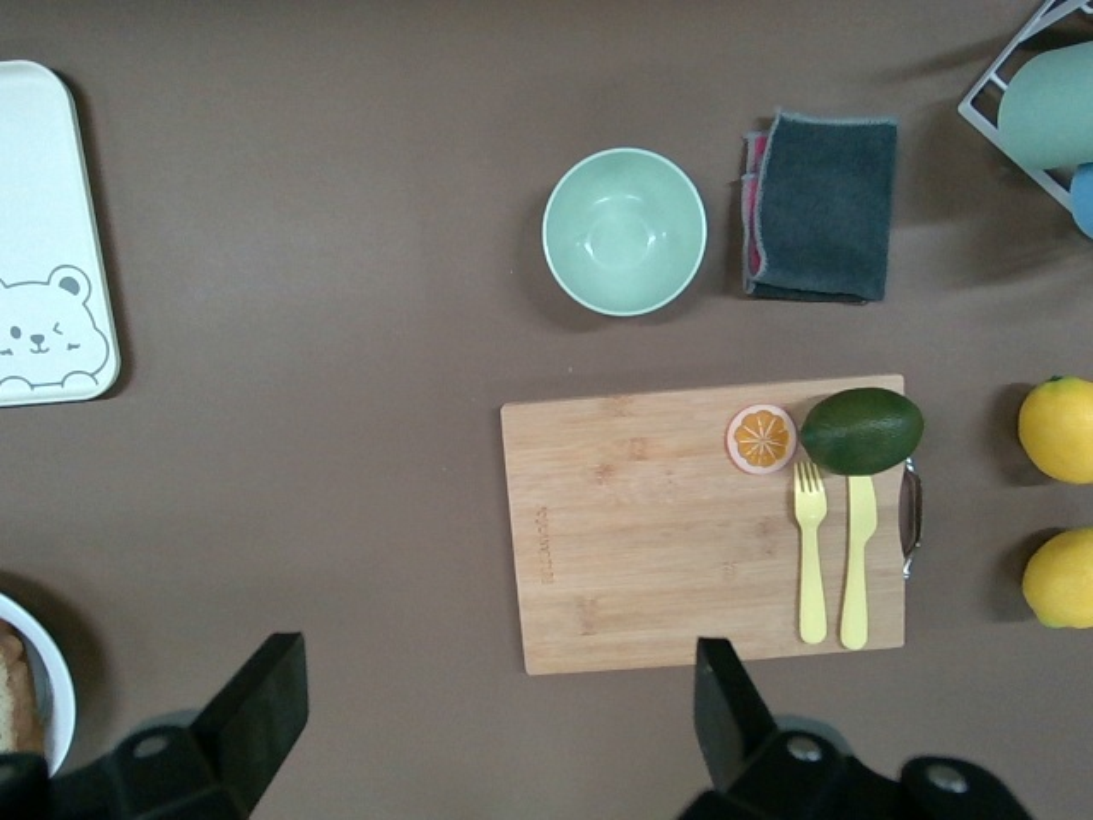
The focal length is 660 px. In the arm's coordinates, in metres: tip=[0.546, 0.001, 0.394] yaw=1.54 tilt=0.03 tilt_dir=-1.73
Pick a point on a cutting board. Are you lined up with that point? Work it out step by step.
Cutting board: pixel (651, 547)
Spot straight below the gripper: (546, 432)
Error right in the picture ~ 0.087 m
Error up in the picture ~ -0.098 m
Picture right, in the arm's axes = (cos(yaw), sin(yaw)) = (cos(1.54), sin(1.54)) = (0.031, 1.000)
Picture up, in the arm's axes = (-sin(yaw), cos(yaw)) = (-1.000, 0.031)
Move = error right * picture right + error up * picture up = 0.087 * (0.031, 1.000) + (-0.098) * (-1.000, 0.031) = (0.101, 0.084) m
Goal = tip + move = (0.546, 0.001) + (0.101, 0.084) = (0.647, 0.085) m
Distance to move = sqrt(0.101**2 + 0.084**2) = 0.131 m
Lined up (within 0.02 m)? 0.131 >= 0.02, so no
